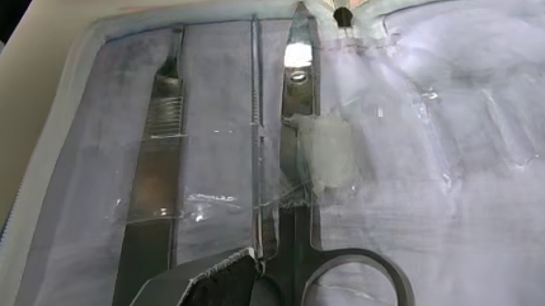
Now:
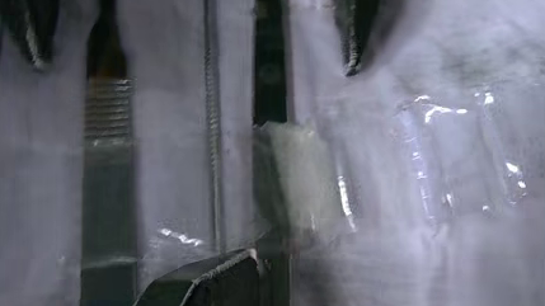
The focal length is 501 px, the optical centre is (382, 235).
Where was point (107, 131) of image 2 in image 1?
[157, 130]
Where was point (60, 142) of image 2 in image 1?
[123, 141]
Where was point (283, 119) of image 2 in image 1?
[310, 112]
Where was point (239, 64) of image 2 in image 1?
[276, 83]
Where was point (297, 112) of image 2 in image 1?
[324, 111]
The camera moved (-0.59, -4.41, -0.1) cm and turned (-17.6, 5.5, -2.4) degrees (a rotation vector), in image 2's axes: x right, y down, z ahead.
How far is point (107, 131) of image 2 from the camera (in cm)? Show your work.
In image 1: (157, 130)
Lens distortion: small
Without the rotation = (157, 130) rotated by (17.6, -5.5, 2.4) degrees = (70, -72)
Disparity in y = -72 - 131 = -203 px
Pixels from centre = -72 - 235 = -307 px
Depth = (focal length × move down - pixels from centre × move ahead) / disparity = (501 × (-4.41) - (-307) × (-0.1)) / (-203) = (-2209.41 - 30.7) / (-203) = -2240.11 / (-203) = 11.0 cm
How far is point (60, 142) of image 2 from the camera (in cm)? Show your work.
In image 1: (123, 141)
Lens distortion: too large to triangulate
Depth by eye ≈ 11.0 cm
